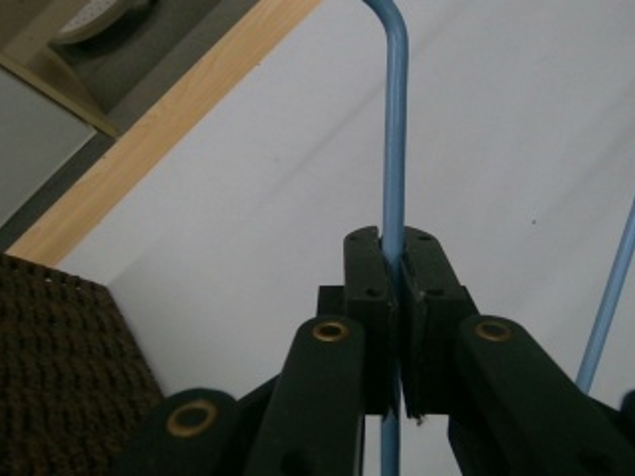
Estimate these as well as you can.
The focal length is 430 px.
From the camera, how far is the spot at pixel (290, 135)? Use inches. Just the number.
13.4
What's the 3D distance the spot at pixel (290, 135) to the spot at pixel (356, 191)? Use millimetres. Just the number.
79
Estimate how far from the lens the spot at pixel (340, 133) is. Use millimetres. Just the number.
321
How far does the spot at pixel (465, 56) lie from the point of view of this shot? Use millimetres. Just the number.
301
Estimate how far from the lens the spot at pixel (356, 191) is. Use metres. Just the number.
0.298
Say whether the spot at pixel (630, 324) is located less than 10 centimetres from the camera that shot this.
No.
